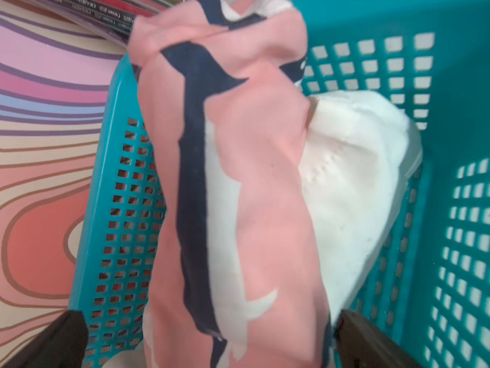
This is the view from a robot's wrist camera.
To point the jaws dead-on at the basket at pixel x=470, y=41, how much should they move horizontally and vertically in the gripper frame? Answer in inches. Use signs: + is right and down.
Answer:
(4.2, -3.3)
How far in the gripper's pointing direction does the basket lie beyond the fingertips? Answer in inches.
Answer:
2.3
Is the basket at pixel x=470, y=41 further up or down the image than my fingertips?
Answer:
up
